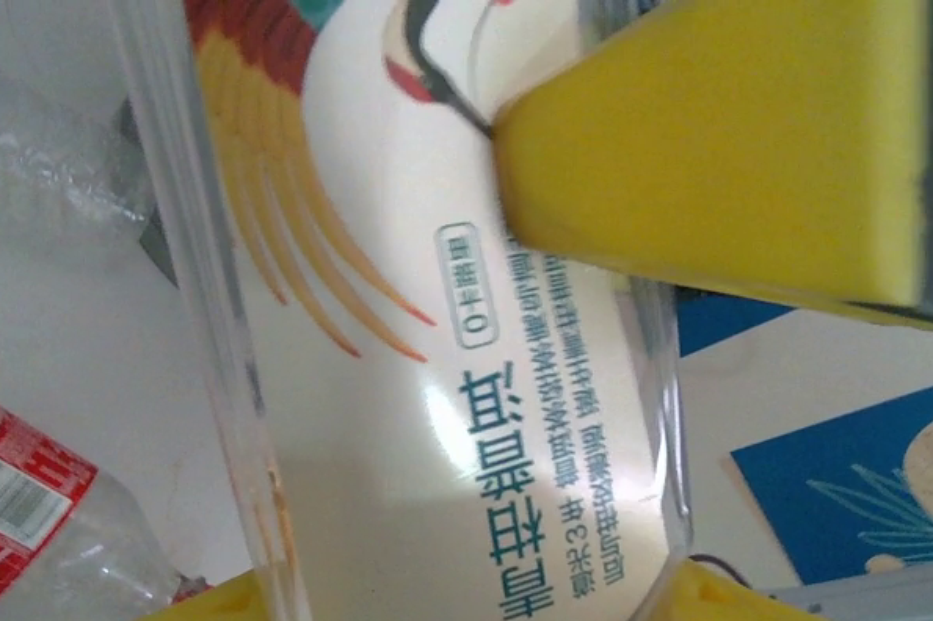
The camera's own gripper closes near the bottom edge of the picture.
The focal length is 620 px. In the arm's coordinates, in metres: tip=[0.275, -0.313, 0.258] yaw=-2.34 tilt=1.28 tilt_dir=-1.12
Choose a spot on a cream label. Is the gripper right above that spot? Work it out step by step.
Cream label: pixel (425, 392)
Where the gripper would land: (467, 604)
Offset right in the picture ≈ -0.036 m
Offset up in the picture ≈ 0.008 m
Picture right, in the arm's axes = (cos(yaw), sin(yaw)) = (cos(-2.34), sin(-2.34)) = (-0.696, -0.718)
Picture up, in the arm's axes = (-sin(yaw), cos(yaw)) = (0.718, -0.696)
Move = offset right × picture right + offset up × picture up = -0.036 × (-0.696, -0.718) + 0.008 × (0.718, -0.696) = (0.031, 0.020) m
New position = tip + move = (0.275, -0.313) + (0.031, 0.020) = (0.306, -0.293) m
Length of the move = √(0.031² + 0.020²) = 0.037 m
Lined up (within 0.02 m)? 0.037 ≥ 0.02, so no
